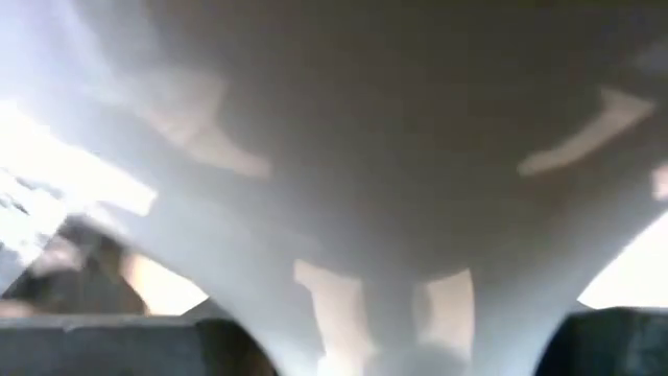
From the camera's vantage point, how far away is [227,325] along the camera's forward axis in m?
0.045

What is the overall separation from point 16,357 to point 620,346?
0.067 metres

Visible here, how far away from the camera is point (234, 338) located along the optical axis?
4.6cm

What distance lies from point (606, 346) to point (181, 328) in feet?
0.163

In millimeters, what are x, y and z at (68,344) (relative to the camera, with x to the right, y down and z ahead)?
(-28, 16, 35)

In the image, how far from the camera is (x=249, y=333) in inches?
2.10

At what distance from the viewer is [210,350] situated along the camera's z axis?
39 millimetres

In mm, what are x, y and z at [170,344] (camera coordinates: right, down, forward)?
(-17, 16, 35)

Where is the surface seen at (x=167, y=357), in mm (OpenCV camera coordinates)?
(-17, 18, 35)

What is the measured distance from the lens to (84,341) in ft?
0.114

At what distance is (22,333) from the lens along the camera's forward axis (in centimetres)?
3.5

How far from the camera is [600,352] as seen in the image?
41mm

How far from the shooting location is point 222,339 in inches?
1.67

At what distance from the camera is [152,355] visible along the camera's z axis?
0.035 m

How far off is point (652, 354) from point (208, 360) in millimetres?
48
